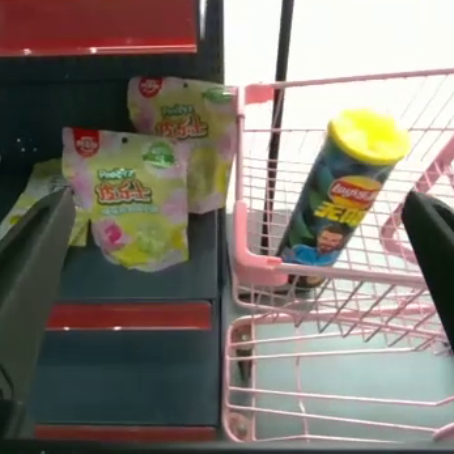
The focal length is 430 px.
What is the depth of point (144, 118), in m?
0.641
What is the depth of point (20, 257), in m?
0.091
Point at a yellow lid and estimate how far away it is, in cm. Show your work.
Location: (364, 132)
Edges: (328, 123), (408, 150)
Apparent size = √((408 - 328)² + (150 - 123)²) = 84 px
Actual size ≈ 6.7 cm
Distance = focal length · actual size / apparent size = 430 · 6.7 / 84 = 34.3 cm
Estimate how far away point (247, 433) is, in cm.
83.5
